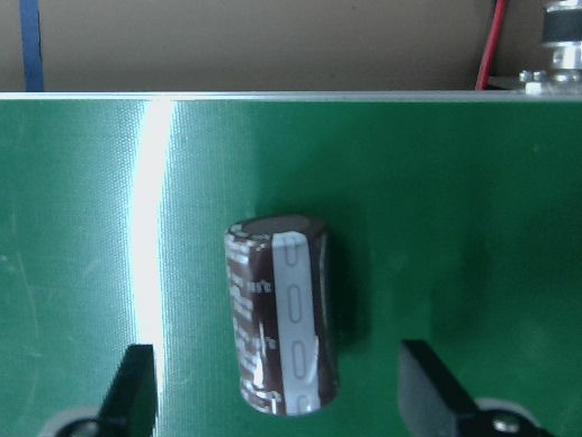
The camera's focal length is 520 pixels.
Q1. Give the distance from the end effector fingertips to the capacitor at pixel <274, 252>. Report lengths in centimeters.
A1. 3.8 centimeters

